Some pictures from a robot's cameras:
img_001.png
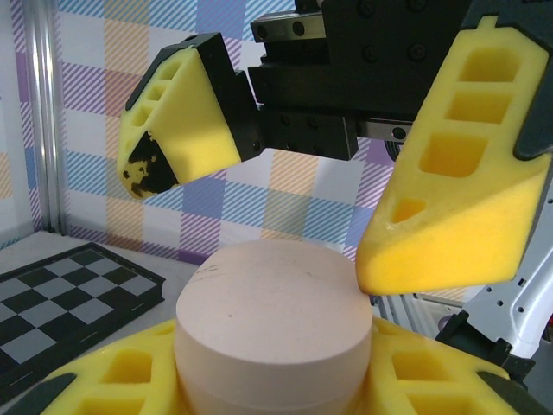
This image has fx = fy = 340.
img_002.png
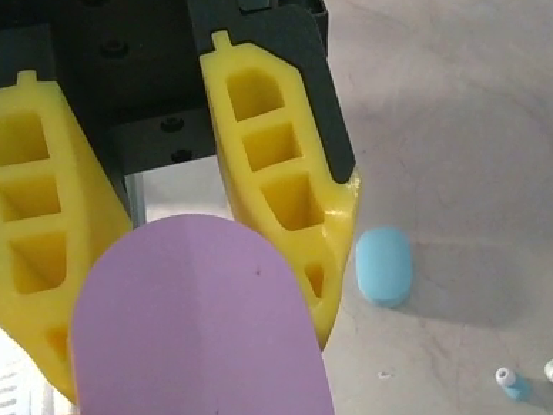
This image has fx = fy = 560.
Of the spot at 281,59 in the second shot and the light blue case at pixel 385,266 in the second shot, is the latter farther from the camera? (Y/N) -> Y
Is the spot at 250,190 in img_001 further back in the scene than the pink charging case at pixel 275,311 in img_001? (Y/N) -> Y
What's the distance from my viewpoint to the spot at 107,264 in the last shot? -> About 9.6 centimetres
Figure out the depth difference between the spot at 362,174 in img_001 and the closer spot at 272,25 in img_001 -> About 51.0 centimetres
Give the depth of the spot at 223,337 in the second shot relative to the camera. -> About 9.2 centimetres
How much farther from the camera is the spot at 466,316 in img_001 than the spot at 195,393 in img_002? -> 28.4 centimetres
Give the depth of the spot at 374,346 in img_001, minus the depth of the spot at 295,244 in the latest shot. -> -4.1 centimetres
